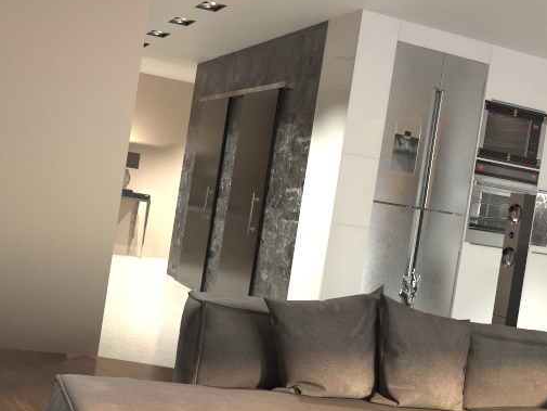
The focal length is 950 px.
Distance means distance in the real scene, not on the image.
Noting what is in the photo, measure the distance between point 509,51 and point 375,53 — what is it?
1.26 m

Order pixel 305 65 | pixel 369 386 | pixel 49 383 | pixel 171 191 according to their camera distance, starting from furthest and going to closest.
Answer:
pixel 171 191, pixel 305 65, pixel 49 383, pixel 369 386

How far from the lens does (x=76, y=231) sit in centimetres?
553

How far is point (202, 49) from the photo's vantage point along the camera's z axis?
9981 mm

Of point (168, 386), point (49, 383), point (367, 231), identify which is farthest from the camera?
point (367, 231)

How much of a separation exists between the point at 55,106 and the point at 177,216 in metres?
5.73

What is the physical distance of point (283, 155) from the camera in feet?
26.0

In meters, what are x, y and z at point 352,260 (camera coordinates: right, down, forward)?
(0.57, 0.40, 6.91)

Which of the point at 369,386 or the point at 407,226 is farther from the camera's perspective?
the point at 407,226

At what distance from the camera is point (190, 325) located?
3.45 m

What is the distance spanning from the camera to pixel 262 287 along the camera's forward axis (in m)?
7.96

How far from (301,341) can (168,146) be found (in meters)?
10.2

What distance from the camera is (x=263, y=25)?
26.4ft

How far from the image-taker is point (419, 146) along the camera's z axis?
711 centimetres

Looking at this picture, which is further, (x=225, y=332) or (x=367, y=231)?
(x=367, y=231)

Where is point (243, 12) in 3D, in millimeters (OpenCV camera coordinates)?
(-240, -1538, 7596)

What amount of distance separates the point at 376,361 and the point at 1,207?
2810 mm

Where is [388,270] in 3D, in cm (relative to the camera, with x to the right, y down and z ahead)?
(85, 48, 707)

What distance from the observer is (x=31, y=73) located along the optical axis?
17.7 feet

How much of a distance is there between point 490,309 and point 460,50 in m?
2.05

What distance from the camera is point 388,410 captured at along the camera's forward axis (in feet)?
10.5

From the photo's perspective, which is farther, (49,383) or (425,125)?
(425,125)

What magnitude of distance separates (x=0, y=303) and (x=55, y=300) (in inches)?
12.1
